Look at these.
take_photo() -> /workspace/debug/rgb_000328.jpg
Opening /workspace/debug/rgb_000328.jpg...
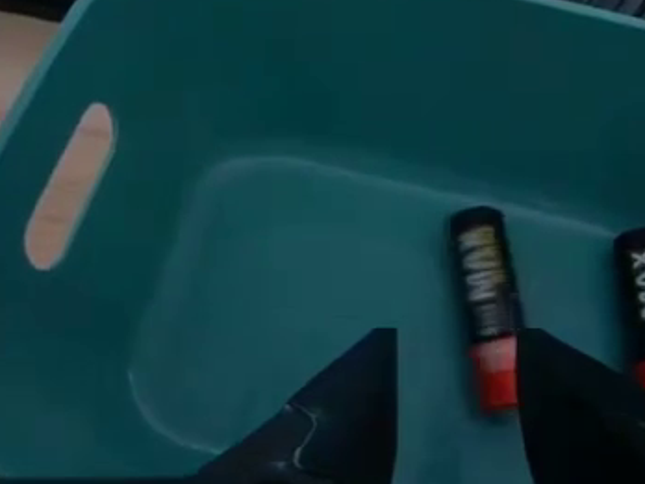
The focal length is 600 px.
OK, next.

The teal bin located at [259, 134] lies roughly 0.086 m from the fingertips.
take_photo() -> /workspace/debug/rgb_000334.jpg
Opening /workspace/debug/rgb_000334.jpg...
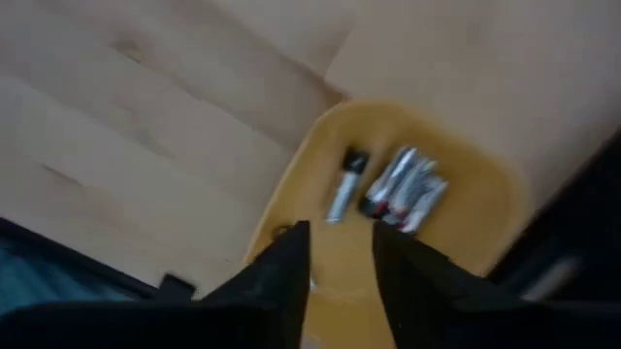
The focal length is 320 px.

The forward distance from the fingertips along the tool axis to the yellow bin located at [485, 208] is 0.051 m.
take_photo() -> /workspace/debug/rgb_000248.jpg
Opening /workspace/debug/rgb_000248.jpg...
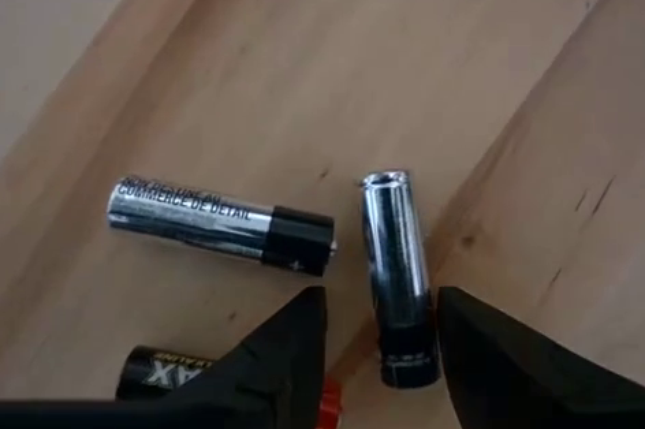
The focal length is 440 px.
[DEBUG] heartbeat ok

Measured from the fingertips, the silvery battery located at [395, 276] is 0.018 m away.
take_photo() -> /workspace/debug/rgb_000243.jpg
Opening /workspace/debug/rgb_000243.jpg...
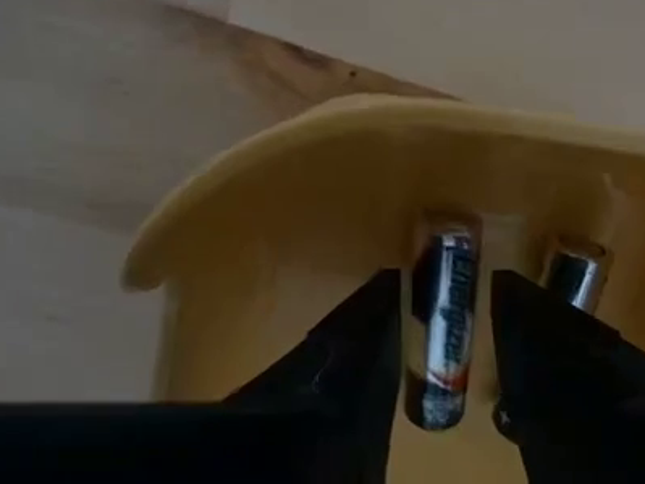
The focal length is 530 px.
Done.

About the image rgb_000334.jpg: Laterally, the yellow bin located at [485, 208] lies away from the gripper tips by 0.078 m to the right.
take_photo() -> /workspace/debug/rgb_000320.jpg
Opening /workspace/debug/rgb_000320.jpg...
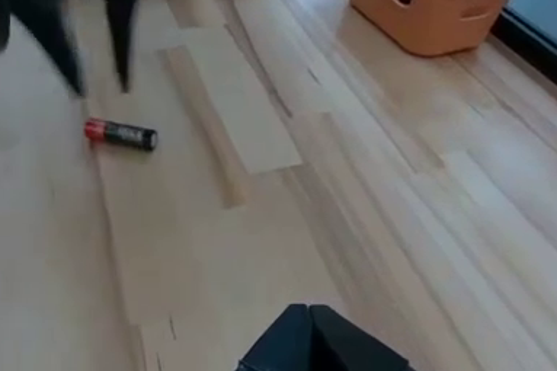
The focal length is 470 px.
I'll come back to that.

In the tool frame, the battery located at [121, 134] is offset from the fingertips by 0.105 m to the left, 0.013 m up and 0.233 m forward.
